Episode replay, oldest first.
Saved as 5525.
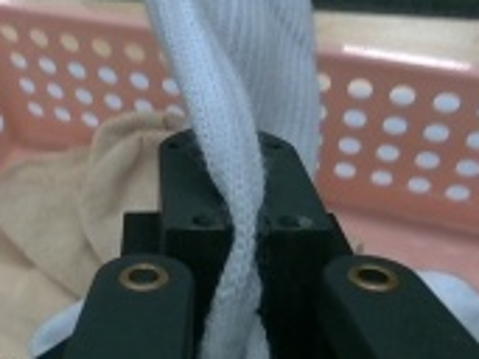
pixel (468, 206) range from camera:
25.9cm
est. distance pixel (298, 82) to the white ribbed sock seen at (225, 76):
4.4cm
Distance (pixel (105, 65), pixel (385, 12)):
127.3cm
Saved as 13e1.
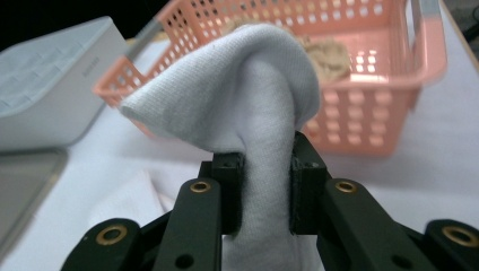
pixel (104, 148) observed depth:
32.4cm
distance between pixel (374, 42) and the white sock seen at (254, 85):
26.8cm
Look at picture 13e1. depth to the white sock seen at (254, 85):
8.1cm
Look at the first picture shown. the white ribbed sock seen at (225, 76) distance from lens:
9.1cm
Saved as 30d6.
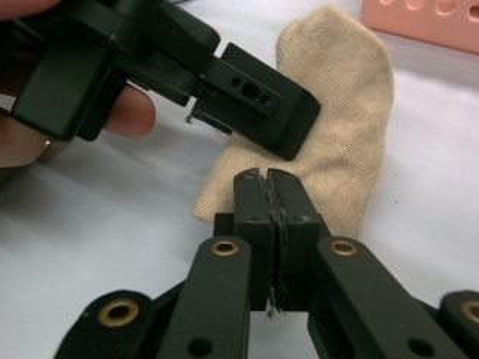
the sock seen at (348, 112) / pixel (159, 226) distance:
8.3cm
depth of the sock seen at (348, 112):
11.3cm
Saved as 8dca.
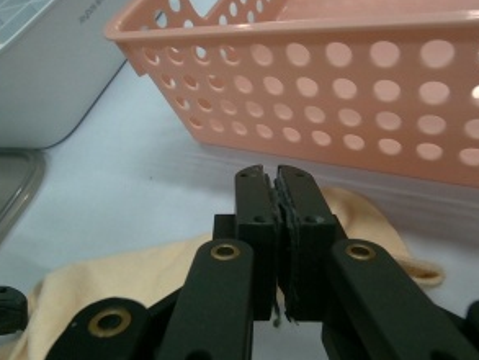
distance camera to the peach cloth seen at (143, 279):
17.5cm
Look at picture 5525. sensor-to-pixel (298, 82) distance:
13.2cm
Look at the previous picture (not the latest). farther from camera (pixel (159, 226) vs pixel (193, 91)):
Pixel (159, 226)
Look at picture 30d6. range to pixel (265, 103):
10.5cm
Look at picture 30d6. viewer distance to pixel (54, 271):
12.3cm
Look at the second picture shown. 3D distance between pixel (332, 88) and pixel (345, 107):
2.2cm
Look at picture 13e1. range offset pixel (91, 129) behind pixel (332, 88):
21.5cm
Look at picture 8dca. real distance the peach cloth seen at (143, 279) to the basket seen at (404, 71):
14.4cm
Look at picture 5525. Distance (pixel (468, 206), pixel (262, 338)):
19.5cm
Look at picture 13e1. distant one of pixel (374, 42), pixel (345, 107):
Pixel (374, 42)
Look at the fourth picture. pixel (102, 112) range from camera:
29.0cm
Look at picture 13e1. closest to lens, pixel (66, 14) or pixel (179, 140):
Pixel (179, 140)
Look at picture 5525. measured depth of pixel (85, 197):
24.3cm
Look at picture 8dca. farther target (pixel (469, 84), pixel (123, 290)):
Pixel (123, 290)
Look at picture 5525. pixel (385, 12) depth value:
142.0cm
